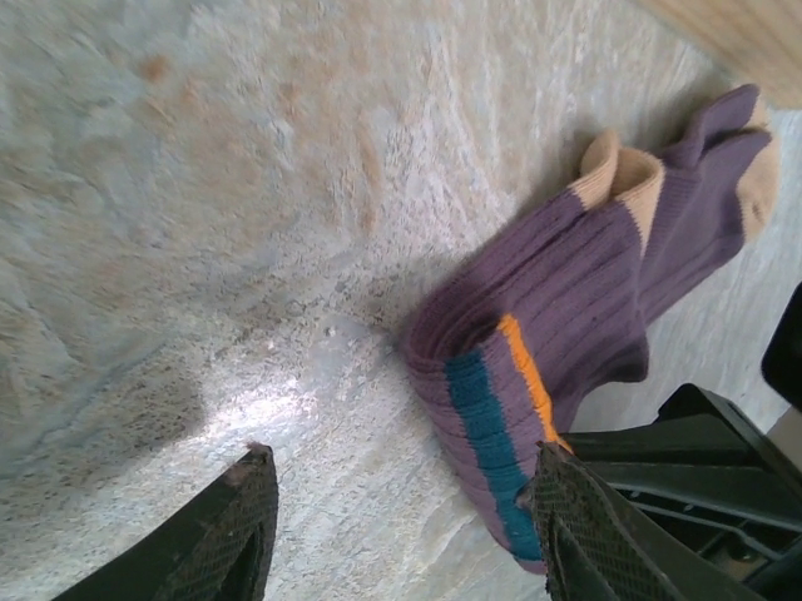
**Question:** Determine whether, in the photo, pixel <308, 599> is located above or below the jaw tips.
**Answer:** below

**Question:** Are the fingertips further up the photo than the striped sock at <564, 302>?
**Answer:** no

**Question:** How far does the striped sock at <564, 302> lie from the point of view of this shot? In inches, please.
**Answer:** 6.5 inches

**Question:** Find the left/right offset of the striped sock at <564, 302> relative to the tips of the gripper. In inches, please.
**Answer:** right by 2.1 inches

